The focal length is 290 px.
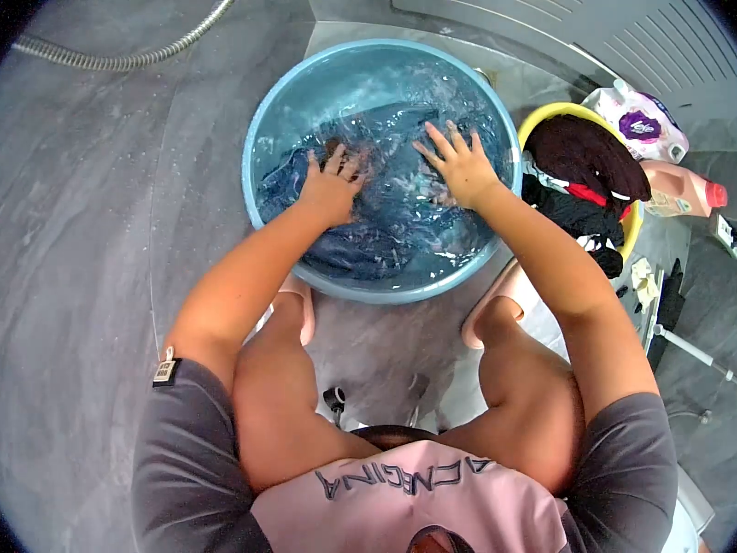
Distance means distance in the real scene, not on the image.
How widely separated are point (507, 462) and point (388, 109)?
0.494 meters

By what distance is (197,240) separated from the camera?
356 millimetres

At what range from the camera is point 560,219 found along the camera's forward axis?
0.449 metres

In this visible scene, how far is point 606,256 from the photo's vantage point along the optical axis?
0.418m

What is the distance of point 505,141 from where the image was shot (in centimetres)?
39.8

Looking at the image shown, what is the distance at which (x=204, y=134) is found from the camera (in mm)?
303

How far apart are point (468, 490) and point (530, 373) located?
0.155 m

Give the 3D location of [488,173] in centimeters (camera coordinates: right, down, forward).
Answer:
(18.0, -15.7, 38.1)

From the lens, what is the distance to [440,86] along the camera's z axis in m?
0.386

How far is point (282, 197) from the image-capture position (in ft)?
1.410

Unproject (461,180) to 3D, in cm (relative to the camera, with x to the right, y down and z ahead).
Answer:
(14.1, -14.8, 40.0)

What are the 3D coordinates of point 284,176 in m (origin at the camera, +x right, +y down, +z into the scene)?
(-0.136, -0.163, 0.425)

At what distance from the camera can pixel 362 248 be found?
0.447 meters

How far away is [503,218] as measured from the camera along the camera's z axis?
0.342 metres
